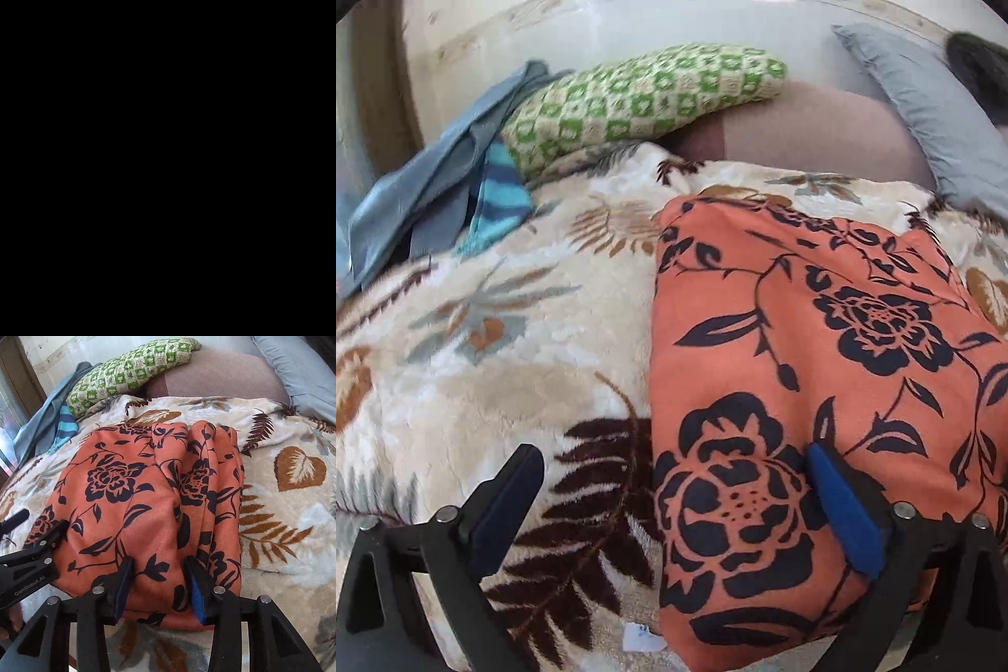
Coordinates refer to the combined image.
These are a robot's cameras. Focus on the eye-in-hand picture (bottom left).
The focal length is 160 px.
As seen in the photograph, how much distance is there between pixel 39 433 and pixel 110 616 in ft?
2.219

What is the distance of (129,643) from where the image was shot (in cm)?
9.8

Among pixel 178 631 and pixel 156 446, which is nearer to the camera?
pixel 178 631

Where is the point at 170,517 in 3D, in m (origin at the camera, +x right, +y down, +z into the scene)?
(0.002, 0.009, 0.105)

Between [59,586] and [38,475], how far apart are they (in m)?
0.363

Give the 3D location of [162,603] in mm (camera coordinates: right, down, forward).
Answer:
(-3, 64, 88)

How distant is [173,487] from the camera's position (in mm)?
140

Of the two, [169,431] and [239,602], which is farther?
[169,431]

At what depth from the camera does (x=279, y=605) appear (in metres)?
0.096

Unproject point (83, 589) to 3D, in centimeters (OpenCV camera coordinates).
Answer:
(-7.0, 7.0, 10.5)

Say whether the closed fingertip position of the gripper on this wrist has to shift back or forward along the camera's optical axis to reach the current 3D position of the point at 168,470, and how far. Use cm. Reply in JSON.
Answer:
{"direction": "forward", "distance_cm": 2.7}

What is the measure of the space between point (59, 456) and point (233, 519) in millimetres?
447

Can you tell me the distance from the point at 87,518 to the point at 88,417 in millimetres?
541

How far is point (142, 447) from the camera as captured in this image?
20.5 cm

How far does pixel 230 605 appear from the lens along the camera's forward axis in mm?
59

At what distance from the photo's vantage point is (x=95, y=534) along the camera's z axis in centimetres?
13.2

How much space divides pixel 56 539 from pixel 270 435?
40.7cm

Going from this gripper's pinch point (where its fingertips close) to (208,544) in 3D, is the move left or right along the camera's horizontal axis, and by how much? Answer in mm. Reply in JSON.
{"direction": "right", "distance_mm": 37}

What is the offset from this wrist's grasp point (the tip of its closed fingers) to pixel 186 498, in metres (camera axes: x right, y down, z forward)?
(0.024, -0.053, 0.014)

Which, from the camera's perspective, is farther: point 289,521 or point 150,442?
point 150,442

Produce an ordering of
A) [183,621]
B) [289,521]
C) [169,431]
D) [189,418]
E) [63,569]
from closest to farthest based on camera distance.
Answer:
[183,621], [63,569], [289,521], [169,431], [189,418]

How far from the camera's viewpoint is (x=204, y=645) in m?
0.091

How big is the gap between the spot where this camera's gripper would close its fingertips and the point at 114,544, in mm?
41

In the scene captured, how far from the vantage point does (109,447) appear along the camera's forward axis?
0.212 m

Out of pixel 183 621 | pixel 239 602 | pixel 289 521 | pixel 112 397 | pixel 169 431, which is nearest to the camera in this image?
pixel 239 602

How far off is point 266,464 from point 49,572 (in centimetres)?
31.6

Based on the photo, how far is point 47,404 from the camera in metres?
0.384
